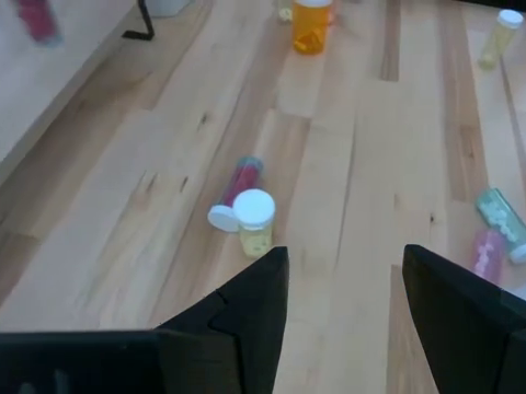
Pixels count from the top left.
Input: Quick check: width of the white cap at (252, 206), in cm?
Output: 3 centimeters
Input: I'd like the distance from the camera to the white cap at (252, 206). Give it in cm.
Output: 23 centimeters
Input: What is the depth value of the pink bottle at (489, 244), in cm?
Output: 29 centimeters
